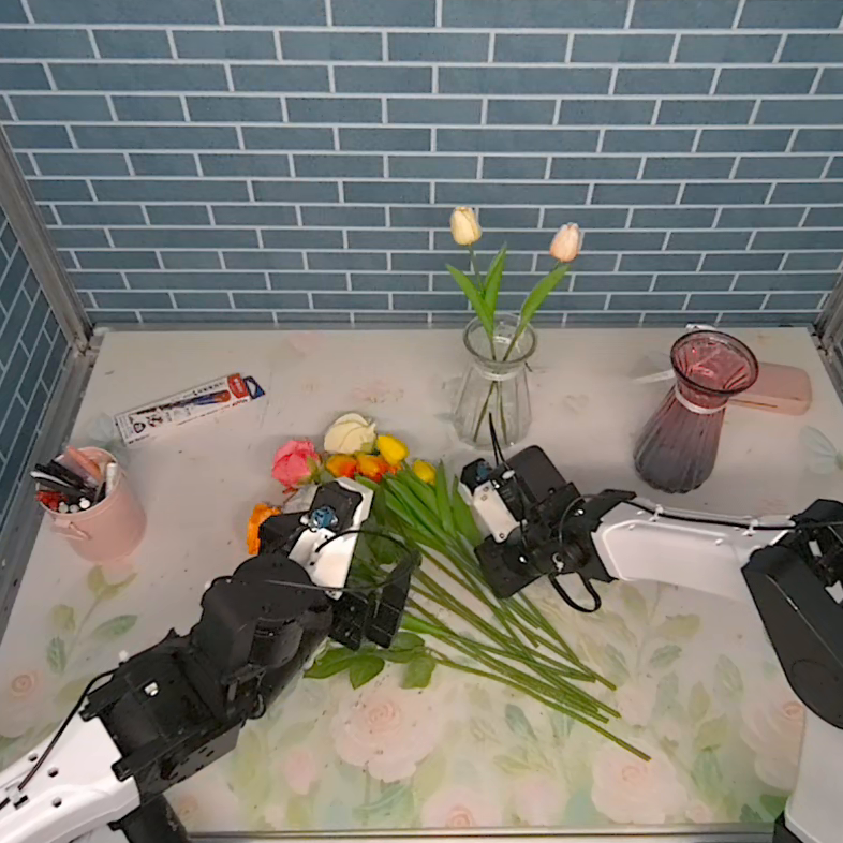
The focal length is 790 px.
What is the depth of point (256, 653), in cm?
53.9
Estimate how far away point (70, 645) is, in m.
0.910
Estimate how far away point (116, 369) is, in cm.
118.5
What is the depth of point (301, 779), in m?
0.822
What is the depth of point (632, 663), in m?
0.900
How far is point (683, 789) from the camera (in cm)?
81.8
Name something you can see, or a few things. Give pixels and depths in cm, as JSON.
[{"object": "pale pink tulip", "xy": [565, 246], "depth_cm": 93.5}, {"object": "pink pen holder cup", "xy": [90, 500], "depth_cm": 89.6}]
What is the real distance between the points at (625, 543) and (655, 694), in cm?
31.4
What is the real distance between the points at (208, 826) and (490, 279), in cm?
67.5
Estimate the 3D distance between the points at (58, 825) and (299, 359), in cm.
78.9
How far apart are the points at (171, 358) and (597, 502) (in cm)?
74.1
